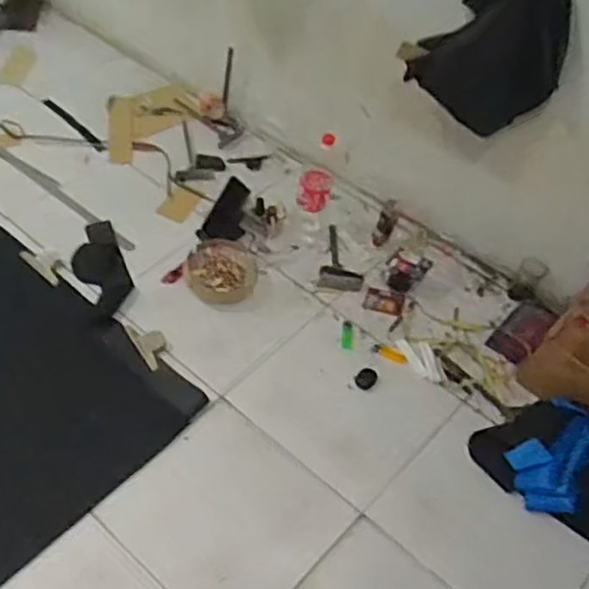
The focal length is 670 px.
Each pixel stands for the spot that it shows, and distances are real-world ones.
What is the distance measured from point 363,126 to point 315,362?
639 millimetres

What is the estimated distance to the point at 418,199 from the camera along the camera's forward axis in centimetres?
189.4

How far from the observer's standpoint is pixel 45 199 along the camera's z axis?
1.736 metres

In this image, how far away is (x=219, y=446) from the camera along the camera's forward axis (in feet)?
4.544

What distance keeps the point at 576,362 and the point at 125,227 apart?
1.092 meters

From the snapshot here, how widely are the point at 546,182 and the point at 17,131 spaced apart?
136.8 cm

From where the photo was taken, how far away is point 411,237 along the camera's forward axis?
1.848 m

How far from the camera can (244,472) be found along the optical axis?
135.0 centimetres

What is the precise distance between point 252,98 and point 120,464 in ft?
3.642

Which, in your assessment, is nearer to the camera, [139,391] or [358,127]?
[139,391]

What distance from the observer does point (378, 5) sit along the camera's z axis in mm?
1650

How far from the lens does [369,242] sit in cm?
185.3

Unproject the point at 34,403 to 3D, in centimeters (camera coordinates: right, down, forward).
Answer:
(-59.7, 24.8, 145.7)

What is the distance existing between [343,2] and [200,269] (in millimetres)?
698

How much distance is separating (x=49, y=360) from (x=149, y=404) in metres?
0.271

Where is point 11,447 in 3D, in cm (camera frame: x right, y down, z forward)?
(-64.4, 34.8, 142.5)

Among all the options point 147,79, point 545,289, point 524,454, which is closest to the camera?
point 524,454

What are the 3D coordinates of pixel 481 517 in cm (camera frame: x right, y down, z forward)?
(38.4, 47.0, 143.9)

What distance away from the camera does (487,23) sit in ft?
4.901

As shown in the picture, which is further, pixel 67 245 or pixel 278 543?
pixel 67 245

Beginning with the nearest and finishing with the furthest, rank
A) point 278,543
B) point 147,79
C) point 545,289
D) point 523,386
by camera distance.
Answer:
point 278,543 → point 523,386 → point 545,289 → point 147,79

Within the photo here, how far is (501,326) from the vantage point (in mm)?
1679

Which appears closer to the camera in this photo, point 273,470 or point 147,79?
point 273,470
